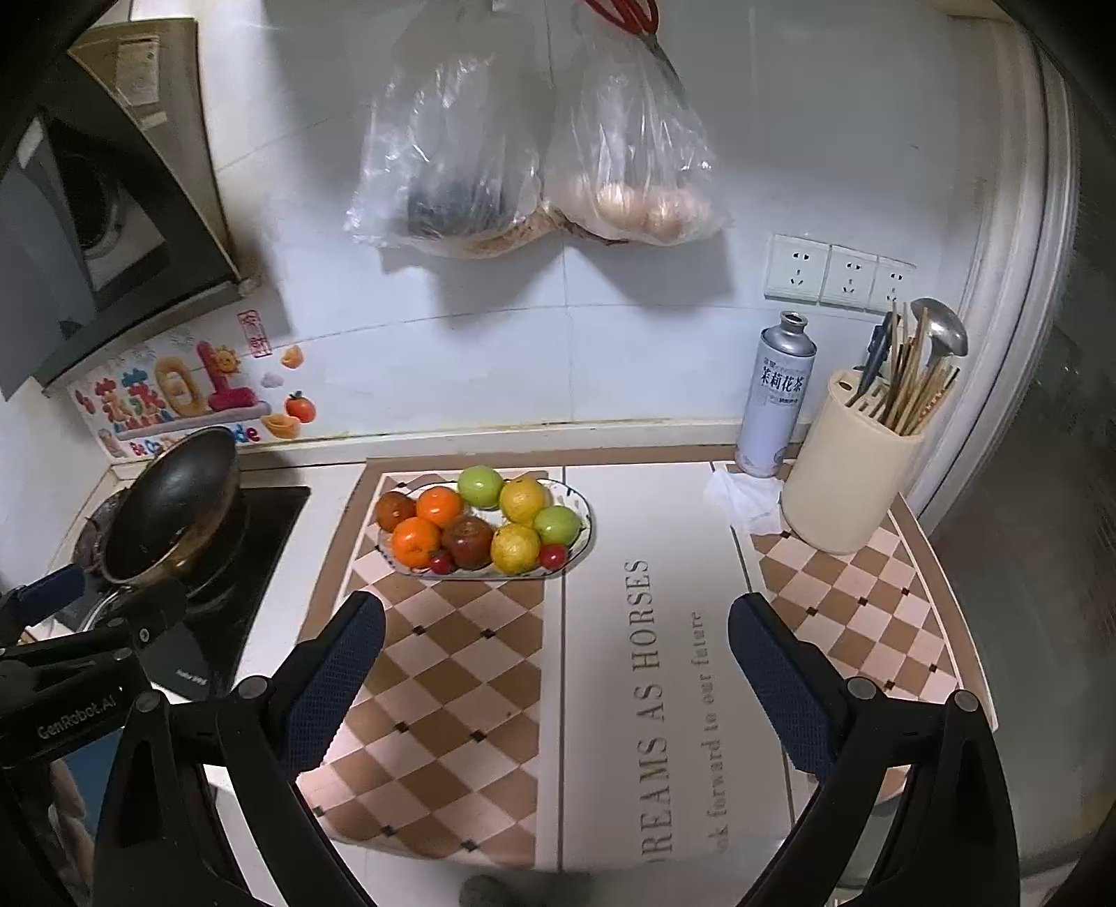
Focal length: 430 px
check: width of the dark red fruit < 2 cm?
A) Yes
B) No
B

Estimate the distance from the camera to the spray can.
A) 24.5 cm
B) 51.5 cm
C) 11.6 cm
B

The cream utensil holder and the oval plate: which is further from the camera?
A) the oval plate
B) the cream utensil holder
A

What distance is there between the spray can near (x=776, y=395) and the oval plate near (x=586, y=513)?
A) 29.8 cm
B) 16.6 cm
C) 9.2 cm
A

